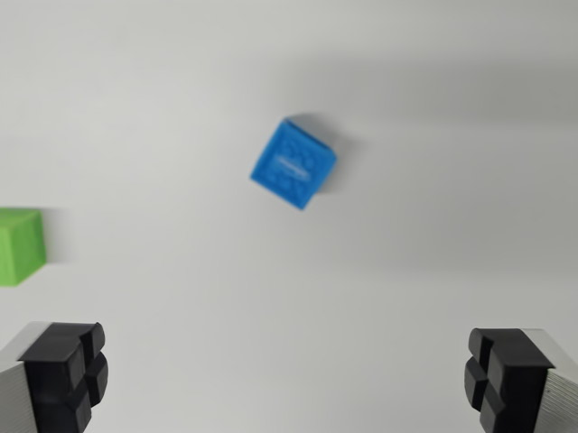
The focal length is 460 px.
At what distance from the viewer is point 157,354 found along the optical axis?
0.479 metres

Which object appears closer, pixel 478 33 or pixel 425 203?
pixel 478 33

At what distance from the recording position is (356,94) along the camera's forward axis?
39.9cm

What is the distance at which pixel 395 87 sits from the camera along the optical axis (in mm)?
397

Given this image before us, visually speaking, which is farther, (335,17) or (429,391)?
(429,391)

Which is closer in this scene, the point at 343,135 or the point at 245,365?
the point at 343,135

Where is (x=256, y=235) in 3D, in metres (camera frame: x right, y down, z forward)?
(-0.037, 0.017, 0.439)

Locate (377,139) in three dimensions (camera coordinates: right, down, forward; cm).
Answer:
(7.4, -7.1, 41.0)

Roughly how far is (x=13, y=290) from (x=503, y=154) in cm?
48.6

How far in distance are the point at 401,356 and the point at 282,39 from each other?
13.02 inches

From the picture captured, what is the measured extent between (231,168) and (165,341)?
7.74 inches

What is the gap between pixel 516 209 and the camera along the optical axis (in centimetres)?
42.8

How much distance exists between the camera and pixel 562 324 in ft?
1.516

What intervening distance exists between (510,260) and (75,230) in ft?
1.370

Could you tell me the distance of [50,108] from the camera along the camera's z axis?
0.406m

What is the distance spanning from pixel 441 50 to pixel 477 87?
45 millimetres

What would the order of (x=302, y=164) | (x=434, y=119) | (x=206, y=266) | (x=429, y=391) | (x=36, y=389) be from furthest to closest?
(x=429, y=391) > (x=206, y=266) > (x=434, y=119) > (x=302, y=164) > (x=36, y=389)

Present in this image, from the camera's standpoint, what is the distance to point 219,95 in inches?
15.78

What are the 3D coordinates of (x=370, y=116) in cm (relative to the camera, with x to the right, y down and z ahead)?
(6.7, -9.0, 40.5)

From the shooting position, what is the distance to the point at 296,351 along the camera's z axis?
1.561 feet

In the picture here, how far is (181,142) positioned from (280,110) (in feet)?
0.307

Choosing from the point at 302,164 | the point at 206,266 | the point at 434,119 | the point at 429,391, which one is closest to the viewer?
the point at 302,164

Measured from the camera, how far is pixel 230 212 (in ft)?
1.418
